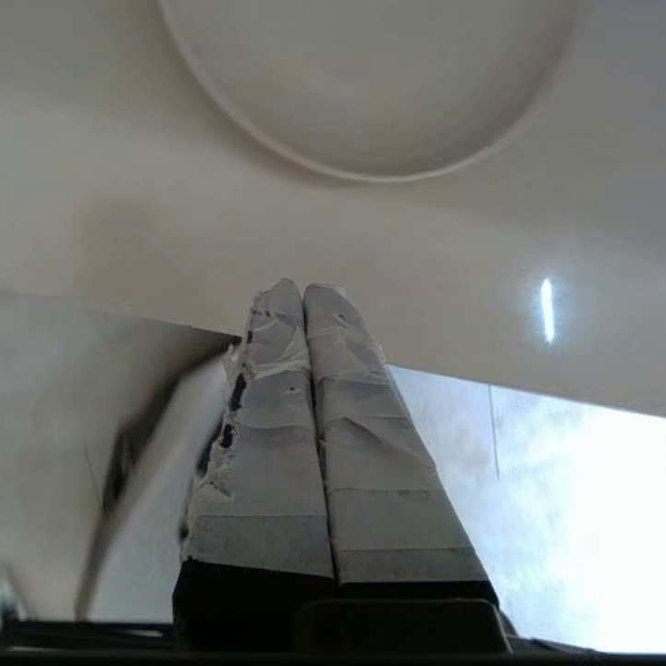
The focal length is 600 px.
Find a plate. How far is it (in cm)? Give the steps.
Position in the image: (370, 82)
Endpoints: (204, 91), (542, 91)
Size in pixels = 542 − 204 = 338 px
True size ≈ 16.1 cm
Distance = focal length × true size / size in pixels = 600 × 16.1 / 338 = 28.6 cm
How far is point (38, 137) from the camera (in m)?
0.26
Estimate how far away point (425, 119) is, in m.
0.30
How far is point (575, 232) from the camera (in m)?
0.33
